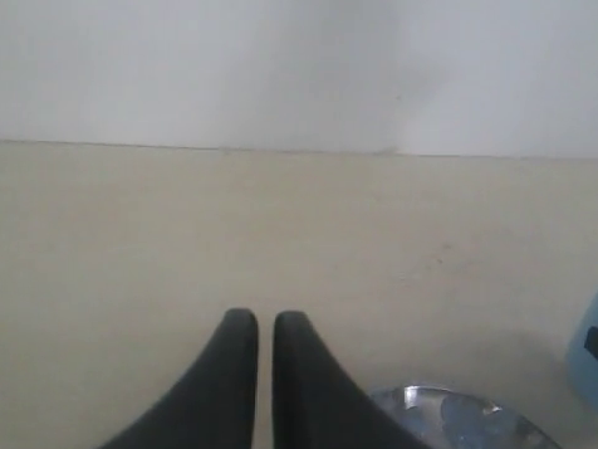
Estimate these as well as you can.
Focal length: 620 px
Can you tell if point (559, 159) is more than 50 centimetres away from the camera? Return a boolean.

true

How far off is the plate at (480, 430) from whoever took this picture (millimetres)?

392 millimetres

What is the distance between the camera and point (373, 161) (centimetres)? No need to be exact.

59 centimetres

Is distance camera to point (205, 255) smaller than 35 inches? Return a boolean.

true

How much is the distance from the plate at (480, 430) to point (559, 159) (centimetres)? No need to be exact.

36 centimetres

